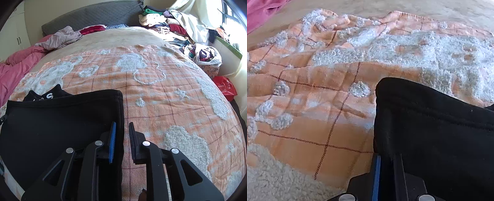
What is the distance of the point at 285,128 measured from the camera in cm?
16.7

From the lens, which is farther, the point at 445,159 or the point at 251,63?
the point at 251,63

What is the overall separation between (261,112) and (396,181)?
0.498 ft

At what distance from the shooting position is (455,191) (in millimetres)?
106

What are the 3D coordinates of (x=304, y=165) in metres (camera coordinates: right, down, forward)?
(-0.051, 0.049, 0.143)

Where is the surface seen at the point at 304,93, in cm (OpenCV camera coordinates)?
(-6.8, -0.8, 20.3)

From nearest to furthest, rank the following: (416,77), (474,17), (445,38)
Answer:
(416,77)
(445,38)
(474,17)

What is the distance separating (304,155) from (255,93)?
9.5 cm

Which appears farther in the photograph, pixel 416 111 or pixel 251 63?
pixel 251 63

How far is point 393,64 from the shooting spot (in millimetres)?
229

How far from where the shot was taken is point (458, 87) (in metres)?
0.23

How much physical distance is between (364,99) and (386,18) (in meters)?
0.25

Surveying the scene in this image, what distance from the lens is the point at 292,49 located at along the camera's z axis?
0.27 meters

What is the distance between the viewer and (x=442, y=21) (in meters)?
0.42

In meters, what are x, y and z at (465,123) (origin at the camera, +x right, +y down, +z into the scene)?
(0.070, 0.017, 0.138)

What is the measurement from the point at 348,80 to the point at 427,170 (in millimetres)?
133

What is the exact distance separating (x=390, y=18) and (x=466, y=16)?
0.29 metres

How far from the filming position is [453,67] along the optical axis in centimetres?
25.7

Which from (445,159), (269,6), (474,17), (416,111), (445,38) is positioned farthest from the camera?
(474,17)

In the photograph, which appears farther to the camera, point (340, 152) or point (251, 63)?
point (251, 63)

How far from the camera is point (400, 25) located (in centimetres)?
37.2

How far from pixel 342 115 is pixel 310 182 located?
0.07 meters

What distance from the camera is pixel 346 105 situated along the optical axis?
0.634 feet
